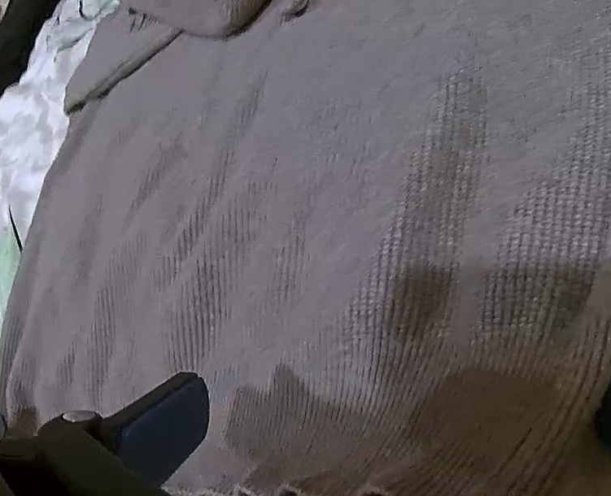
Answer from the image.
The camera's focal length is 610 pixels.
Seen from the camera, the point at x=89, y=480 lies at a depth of 75 millimeters.
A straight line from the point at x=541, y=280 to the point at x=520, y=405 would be 35 millimeters long.
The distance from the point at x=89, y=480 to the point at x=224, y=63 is 284 millimeters.
